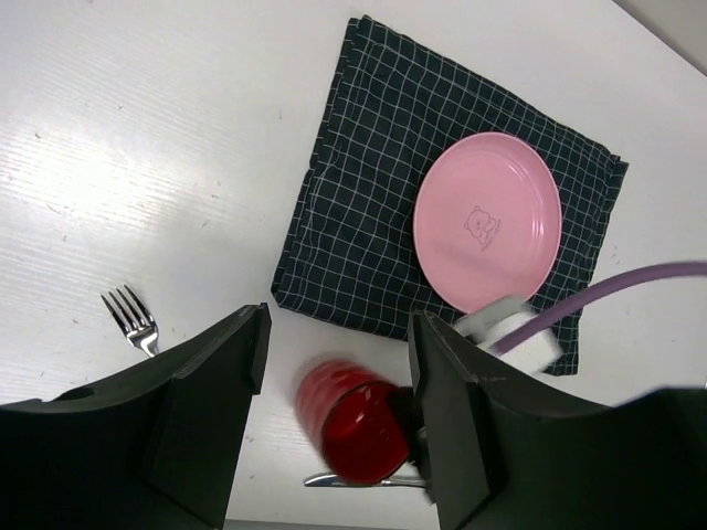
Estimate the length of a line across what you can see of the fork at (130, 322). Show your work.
True size ≈ 2.8 cm
Edge pixels: (120, 330), (149, 311)
Apparent size = √((149 − 120)² + (330 − 311)²) = 35 px
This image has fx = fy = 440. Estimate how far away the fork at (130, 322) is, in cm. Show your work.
Distance from the camera = focal length × true size / apparent size = 440 × 2.8 / 35 = 35.2 cm
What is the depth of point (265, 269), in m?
0.411
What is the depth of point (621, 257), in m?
0.593
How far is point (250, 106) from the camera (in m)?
0.390
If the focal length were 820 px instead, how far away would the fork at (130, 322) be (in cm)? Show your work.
Distance from the camera = focal length × true size / apparent size = 820 × 2.8 / 35 = 65.6 cm
